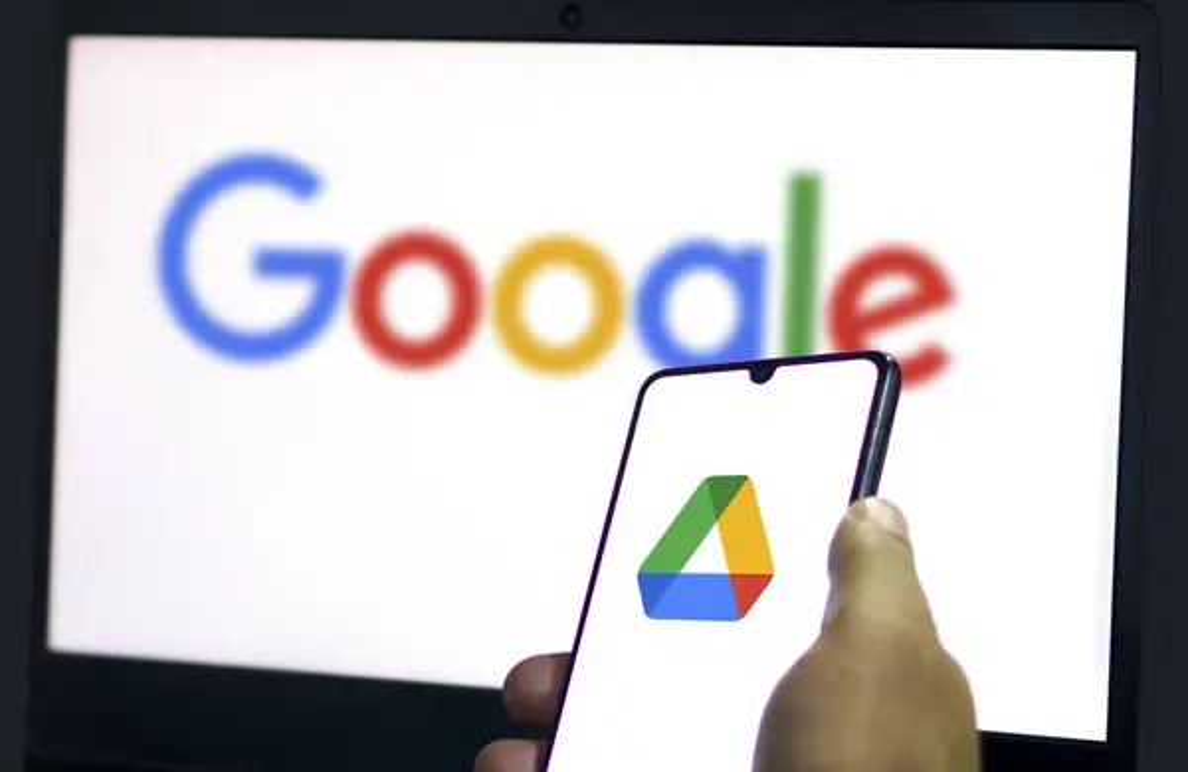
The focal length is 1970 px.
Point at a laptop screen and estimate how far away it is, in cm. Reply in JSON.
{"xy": [523, 305], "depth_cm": 62.3}
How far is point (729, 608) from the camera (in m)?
0.494
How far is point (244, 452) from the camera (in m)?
0.635
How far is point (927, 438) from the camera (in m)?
0.589
